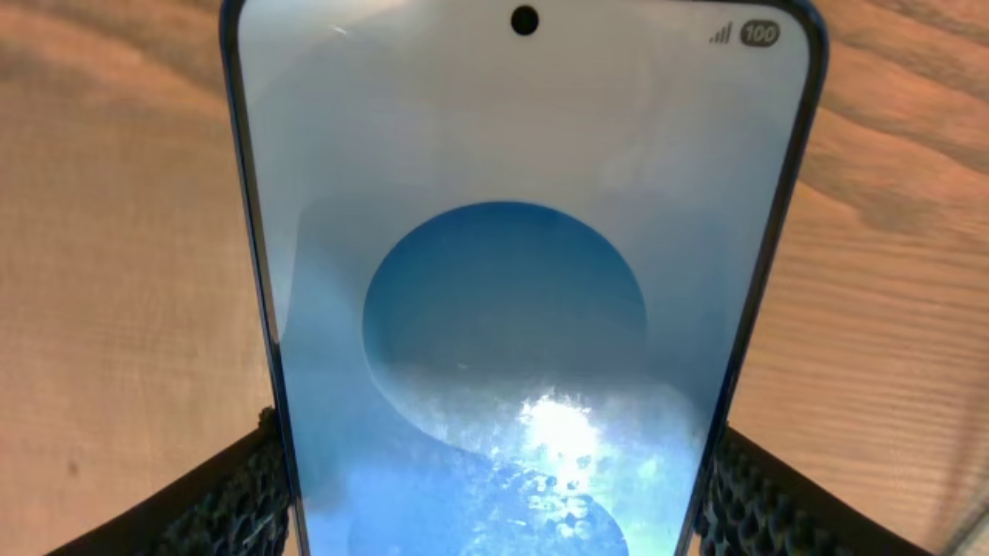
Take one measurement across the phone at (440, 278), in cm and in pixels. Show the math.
Real size ≈ 7.4 cm
Opposite edges: (257, 278), (765, 278)
Size in pixels = 765 - 257 = 508 px
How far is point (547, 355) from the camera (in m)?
0.077
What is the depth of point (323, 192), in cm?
6.8
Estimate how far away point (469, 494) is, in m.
0.088
